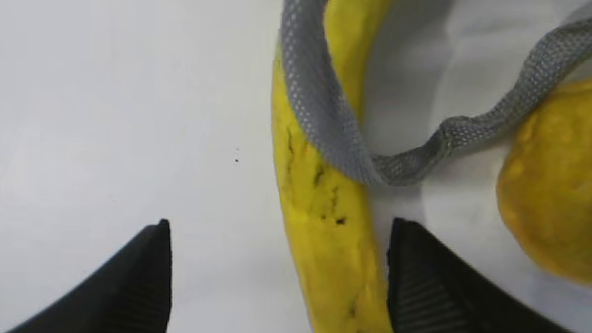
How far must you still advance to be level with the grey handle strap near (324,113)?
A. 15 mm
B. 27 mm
B
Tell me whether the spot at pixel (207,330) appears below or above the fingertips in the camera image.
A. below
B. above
A
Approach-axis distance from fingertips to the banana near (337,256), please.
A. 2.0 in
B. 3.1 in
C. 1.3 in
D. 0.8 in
C
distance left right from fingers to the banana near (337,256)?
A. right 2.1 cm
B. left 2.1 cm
A
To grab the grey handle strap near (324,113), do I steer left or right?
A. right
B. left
A
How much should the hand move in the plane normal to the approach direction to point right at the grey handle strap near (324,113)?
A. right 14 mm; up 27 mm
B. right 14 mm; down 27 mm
A
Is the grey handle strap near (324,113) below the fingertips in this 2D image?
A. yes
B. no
B
